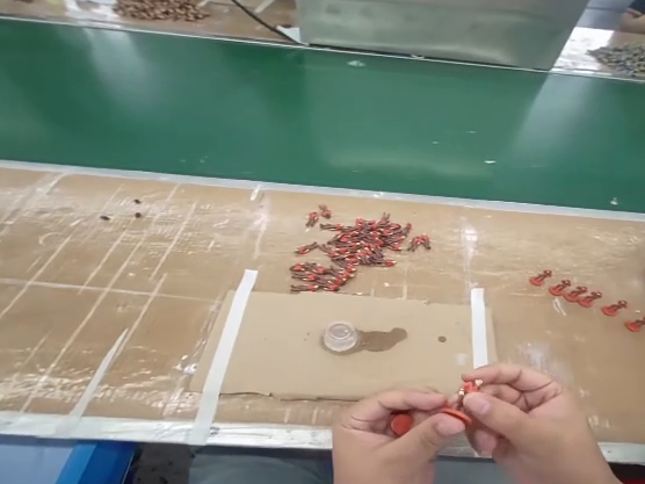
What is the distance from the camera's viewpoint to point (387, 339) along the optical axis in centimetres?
36.7

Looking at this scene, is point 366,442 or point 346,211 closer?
point 366,442

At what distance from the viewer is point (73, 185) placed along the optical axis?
1.984ft

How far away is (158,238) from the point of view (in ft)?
1.695

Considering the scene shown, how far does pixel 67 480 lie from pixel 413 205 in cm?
59.5

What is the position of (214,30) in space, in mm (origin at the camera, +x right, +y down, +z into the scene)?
(-238, -660, 1038)

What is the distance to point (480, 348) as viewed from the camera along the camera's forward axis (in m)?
0.351

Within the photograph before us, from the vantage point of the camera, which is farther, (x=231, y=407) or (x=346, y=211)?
(x=346, y=211)

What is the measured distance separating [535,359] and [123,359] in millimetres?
432

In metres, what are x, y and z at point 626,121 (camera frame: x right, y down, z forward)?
(0.860, -0.457, 0.957)

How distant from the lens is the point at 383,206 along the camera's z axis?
20.61 inches

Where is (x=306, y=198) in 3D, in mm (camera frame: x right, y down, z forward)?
(-16, -79, 547)

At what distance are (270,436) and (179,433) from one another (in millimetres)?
82

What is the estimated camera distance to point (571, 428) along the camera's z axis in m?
0.180

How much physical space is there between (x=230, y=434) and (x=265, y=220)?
0.332 meters

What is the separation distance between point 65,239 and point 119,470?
0.421 m

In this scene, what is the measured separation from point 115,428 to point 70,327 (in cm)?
15.5

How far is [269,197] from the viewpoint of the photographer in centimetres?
55.4

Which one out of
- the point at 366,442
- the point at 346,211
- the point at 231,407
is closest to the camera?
the point at 366,442

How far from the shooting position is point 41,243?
52.7 cm

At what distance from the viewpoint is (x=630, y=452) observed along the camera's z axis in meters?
0.265

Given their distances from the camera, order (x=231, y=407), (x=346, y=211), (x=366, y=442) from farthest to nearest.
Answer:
(x=346, y=211), (x=231, y=407), (x=366, y=442)

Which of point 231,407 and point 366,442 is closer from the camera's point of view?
point 366,442
